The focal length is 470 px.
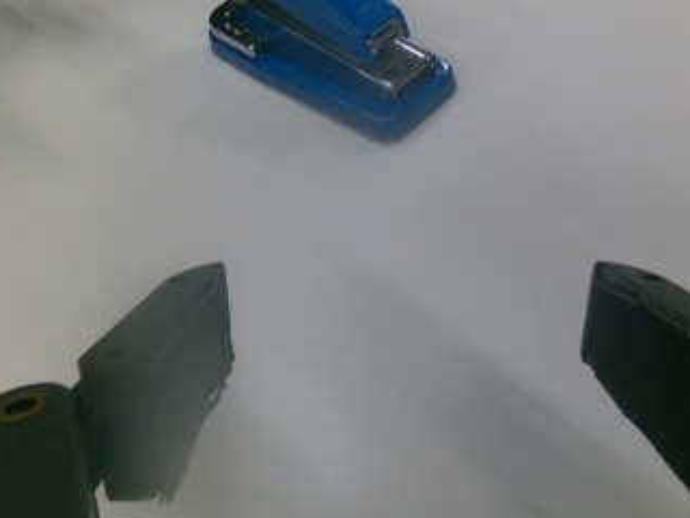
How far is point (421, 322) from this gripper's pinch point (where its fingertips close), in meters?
0.044

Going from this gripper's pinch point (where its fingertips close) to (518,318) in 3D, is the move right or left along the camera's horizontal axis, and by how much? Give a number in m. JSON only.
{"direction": "right", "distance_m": 0.042}

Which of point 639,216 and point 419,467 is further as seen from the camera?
point 639,216

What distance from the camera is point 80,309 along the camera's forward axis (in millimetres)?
178

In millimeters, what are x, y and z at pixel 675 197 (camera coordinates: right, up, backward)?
(116, 22, -159)

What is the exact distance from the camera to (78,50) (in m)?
0.276

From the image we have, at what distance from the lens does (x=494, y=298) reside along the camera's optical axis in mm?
152

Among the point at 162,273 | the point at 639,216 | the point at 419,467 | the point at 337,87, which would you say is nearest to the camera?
the point at 419,467

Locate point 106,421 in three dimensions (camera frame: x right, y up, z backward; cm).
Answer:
(-3.3, -2.3, -6.7)

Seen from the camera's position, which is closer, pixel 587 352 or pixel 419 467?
pixel 587 352

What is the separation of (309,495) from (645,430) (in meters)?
0.089

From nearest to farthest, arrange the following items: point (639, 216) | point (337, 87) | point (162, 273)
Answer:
1. point (639, 216)
2. point (162, 273)
3. point (337, 87)

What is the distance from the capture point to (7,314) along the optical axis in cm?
18.2

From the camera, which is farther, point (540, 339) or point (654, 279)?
point (540, 339)

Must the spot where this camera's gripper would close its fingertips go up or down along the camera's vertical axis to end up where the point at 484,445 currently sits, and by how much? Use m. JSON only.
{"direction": "down", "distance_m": 0.046}

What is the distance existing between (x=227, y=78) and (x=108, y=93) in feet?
0.213

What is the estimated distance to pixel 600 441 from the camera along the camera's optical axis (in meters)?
0.124

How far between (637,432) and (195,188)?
180 mm

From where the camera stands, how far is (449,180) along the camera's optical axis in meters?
0.180

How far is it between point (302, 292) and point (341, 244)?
0.023 m

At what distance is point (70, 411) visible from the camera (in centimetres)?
6.2

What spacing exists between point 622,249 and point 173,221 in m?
0.168

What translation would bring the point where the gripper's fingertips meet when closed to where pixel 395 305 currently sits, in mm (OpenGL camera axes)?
(4, -9, -45)

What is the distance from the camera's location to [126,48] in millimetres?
269

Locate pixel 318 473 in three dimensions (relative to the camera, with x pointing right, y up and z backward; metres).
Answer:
(-0.008, -0.061, -0.134)

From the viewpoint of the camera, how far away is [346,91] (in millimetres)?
201

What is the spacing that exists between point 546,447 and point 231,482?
0.090m
